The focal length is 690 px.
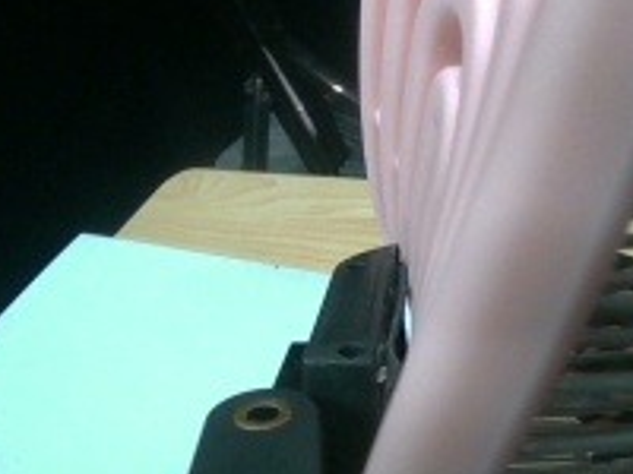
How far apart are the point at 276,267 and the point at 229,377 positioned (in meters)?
0.08

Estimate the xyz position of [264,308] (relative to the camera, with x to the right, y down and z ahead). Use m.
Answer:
(-0.027, 0.039, 0.385)

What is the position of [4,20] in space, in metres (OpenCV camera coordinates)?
(-0.445, -0.314, 1.096)

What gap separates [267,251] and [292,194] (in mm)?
55

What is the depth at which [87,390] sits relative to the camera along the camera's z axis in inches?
15.81

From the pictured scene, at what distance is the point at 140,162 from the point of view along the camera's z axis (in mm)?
1305

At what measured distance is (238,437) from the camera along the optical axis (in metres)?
0.07

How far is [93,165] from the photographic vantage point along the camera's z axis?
1.22 m

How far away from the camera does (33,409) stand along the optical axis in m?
0.41

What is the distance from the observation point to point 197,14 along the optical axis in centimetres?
141.3

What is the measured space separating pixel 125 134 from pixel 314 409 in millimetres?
1264

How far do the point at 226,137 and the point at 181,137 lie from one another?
0.13m

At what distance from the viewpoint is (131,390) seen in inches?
15.16

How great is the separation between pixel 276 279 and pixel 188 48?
1086 mm

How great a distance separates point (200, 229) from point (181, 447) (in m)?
0.20

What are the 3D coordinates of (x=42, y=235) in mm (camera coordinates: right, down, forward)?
(-418, 0, 1149)

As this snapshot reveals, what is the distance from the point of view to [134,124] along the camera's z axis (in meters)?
1.29

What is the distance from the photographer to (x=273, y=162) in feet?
5.17
